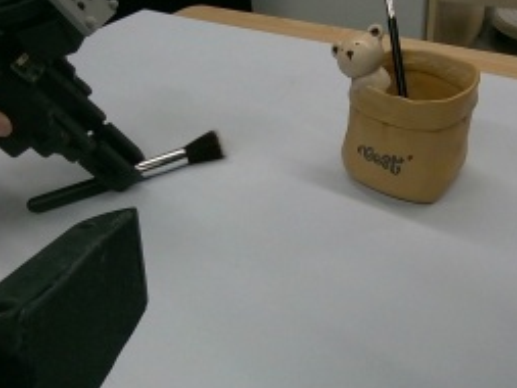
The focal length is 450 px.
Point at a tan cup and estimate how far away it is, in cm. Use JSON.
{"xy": [405, 137], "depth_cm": 26.1}
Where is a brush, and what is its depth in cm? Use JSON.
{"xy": [201, 150], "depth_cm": 34.8}
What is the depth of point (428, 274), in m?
0.249
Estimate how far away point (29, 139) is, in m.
0.273
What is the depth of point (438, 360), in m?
0.210
